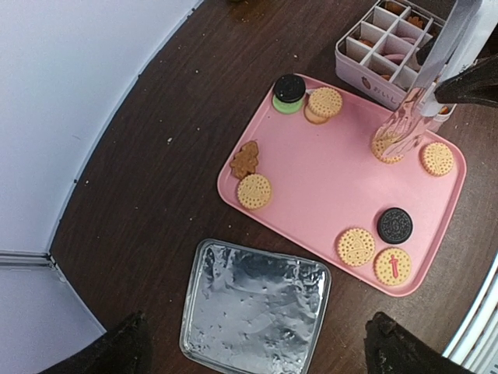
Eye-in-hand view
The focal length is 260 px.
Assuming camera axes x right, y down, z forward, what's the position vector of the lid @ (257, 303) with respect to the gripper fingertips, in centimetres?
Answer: (0.0, 9.1, 23.6)
